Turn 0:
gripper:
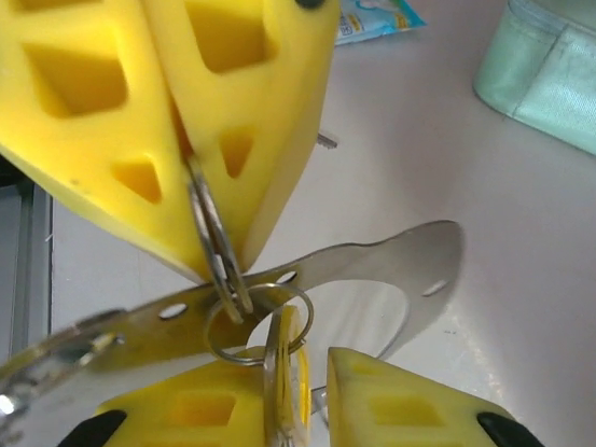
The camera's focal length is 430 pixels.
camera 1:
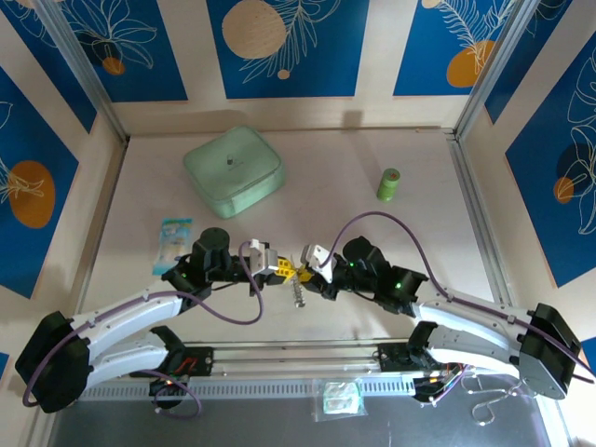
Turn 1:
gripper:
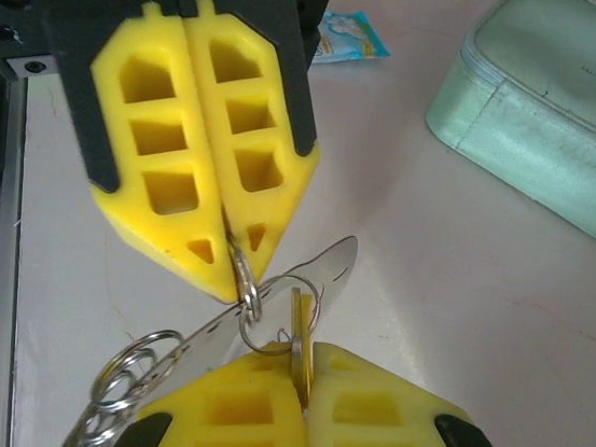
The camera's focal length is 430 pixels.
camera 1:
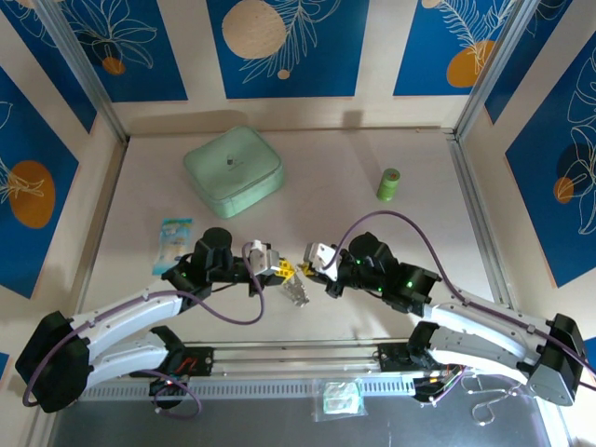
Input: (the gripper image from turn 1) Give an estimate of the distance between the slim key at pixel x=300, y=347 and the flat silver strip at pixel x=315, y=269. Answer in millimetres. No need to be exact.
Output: Roughly 234 mm.
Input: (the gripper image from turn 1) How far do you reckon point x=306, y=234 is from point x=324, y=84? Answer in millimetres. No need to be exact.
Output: Roughly 186 mm.
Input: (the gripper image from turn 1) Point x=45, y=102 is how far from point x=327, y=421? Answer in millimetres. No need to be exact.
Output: Roughly 391 mm.
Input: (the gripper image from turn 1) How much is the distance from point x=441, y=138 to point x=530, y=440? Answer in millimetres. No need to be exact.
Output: Roughly 266 mm.
